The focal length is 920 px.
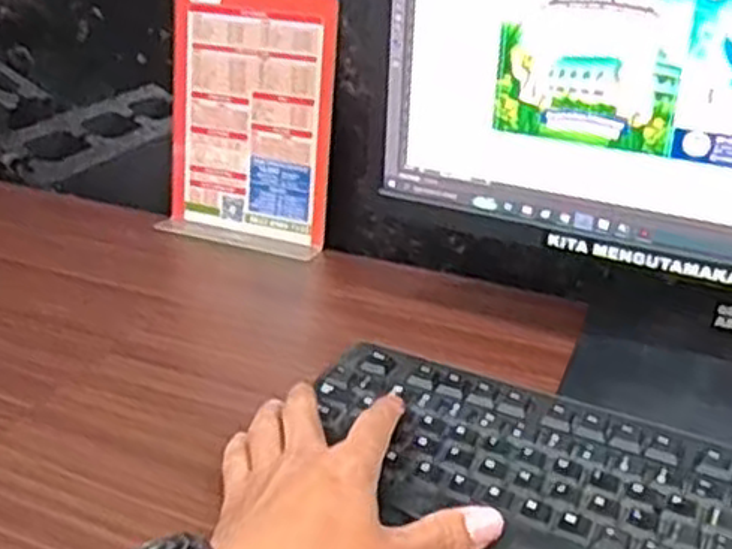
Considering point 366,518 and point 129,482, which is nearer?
point 366,518

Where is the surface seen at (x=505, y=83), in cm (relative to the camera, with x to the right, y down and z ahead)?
(8.7, -12.1, 58.0)

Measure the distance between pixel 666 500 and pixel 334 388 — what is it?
0.628 feet

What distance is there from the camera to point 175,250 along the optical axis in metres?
0.778

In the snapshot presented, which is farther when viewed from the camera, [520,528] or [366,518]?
[520,528]

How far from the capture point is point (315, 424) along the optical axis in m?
0.471

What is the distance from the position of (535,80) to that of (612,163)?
70 millimetres

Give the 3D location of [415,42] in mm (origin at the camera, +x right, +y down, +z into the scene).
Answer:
(32, -152, 597)

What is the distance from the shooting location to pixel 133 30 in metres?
0.797

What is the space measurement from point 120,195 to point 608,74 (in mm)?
517

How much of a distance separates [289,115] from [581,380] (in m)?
0.323

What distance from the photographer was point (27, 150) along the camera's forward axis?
0.908m

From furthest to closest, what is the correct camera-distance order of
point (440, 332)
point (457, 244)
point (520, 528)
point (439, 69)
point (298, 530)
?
point (457, 244), point (440, 332), point (439, 69), point (520, 528), point (298, 530)

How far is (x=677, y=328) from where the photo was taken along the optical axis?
0.635 meters

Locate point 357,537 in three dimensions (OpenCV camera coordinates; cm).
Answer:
(-0.4, 11.1, 40.0)

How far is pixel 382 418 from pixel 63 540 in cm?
17.5

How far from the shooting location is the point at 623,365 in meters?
0.604

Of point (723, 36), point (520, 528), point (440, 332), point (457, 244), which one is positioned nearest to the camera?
point (520, 528)

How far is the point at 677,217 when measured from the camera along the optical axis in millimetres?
563

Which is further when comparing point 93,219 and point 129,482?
point 93,219

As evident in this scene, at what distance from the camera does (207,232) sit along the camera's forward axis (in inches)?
31.68

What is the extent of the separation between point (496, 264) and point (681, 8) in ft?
0.961

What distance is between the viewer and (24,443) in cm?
53.2
